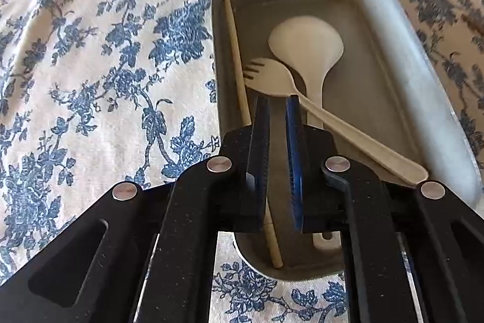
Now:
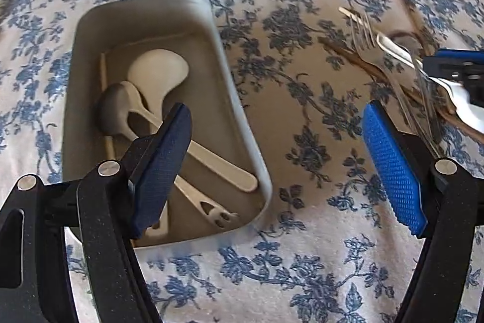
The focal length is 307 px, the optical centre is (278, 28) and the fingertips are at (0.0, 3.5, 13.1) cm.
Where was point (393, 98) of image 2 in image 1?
out of view
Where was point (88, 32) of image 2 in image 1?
out of view
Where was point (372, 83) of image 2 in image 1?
out of view
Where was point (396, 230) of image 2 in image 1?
out of view
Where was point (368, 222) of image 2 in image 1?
out of view
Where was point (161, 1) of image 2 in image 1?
out of view
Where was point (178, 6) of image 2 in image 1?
out of view
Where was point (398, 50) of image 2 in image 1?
out of view
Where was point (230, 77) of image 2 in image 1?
[416, 54]
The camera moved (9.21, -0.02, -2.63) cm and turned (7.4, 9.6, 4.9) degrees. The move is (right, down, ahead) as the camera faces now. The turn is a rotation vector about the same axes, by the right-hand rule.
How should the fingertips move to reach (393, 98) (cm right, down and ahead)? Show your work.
Same point in image 1: out of view, so can't triangulate
Depth by eye ≈ 26.1 cm
Right of the camera ≈ 10.6 cm
Down from the camera ≈ 6.3 cm
Offset = (right, down, depth) - fingertips = (10.6, 6.3, 26.1) - (0.0, 3.5, 13.1) = (10.6, 2.8, 13.0) cm
If I closed now, would that point be between the fingertips? no
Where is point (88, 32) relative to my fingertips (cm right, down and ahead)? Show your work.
Same point in image 1: out of view, so can't triangulate
Depth by eye ≈ 23.8 cm
Right of the camera ≈ -17.1 cm
Down from the camera ≈ 0.3 cm
Offset = (right, down, depth) - fingertips = (-17.1, 0.3, 23.8) - (0.0, 3.5, 13.1) = (-17.1, -3.2, 10.7) cm
If I closed now, would that point be between the fingertips? no
